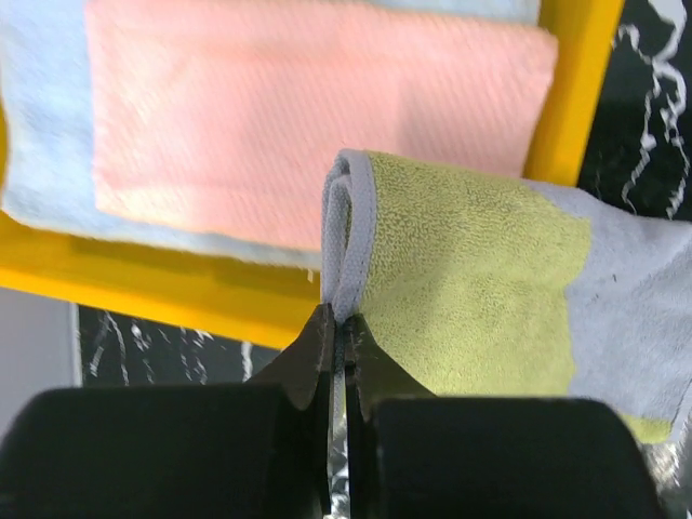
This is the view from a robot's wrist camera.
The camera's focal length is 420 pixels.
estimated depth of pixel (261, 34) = 22.9 cm.
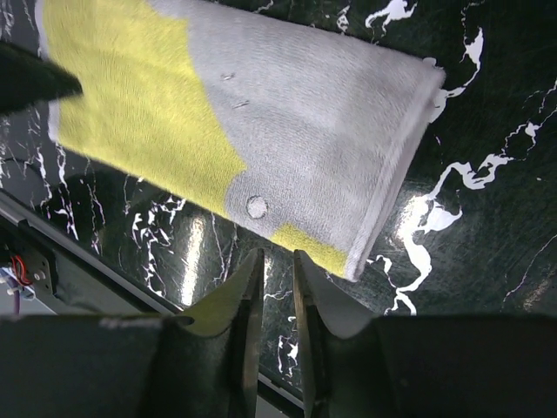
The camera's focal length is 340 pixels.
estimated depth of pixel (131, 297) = 37.5 cm.
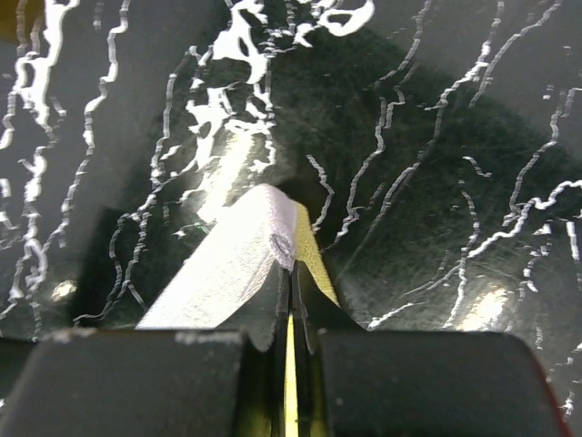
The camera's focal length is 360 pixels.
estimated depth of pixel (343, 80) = 15.9 cm.
